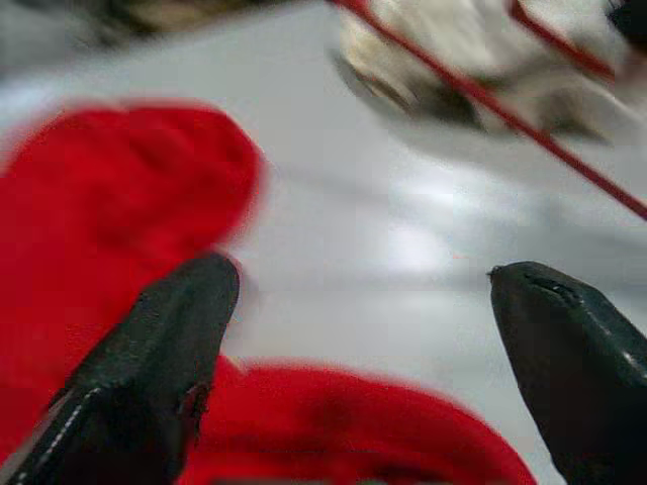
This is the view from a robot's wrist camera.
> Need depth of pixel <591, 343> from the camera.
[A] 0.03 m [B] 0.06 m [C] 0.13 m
[B]
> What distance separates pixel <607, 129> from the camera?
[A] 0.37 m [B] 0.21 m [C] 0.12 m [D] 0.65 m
[A]
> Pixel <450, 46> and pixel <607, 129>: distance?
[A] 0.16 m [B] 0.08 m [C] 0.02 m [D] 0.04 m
[A]
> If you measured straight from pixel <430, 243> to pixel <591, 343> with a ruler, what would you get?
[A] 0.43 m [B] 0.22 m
[B]
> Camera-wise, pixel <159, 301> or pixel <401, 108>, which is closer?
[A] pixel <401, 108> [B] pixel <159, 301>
[B]
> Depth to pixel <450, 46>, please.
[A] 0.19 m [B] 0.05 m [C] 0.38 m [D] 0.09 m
[C]
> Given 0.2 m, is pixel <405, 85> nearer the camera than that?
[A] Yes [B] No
[B]
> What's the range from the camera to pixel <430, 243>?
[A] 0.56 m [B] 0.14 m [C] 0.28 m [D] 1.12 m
[C]
